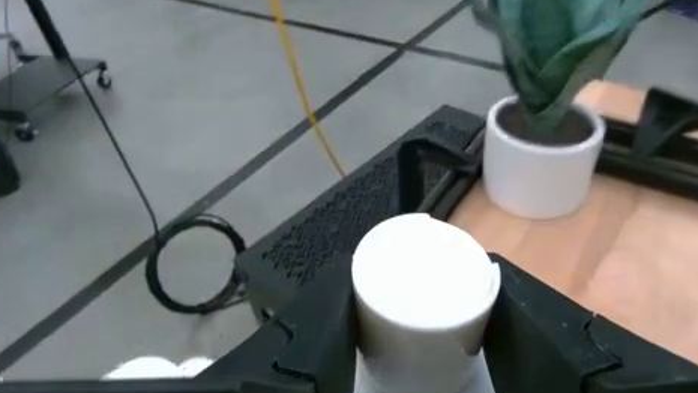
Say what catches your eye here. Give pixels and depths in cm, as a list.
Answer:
- white bottle [425, 305]: 8.6 cm

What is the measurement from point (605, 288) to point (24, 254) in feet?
6.15

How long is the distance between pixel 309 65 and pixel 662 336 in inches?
93.29

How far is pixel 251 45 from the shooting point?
9.146 ft

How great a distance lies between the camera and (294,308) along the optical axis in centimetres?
7.9

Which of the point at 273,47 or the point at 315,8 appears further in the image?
the point at 315,8

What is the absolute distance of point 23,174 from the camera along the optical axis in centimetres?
205.5

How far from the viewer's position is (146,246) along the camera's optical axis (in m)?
1.66

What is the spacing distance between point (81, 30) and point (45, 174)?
1597mm

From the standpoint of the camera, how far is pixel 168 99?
2.41 metres

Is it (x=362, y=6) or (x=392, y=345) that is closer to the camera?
(x=392, y=345)

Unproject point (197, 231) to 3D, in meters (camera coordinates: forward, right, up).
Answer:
(1.648, -0.505, -0.117)

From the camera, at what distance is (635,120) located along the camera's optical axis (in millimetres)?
499

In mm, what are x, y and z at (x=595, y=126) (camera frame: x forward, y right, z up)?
(389, 202, 57)

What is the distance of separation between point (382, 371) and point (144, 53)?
3.13m

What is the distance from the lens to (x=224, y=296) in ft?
4.65

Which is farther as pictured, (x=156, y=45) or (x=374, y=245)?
(x=156, y=45)

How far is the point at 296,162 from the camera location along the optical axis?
6.302ft
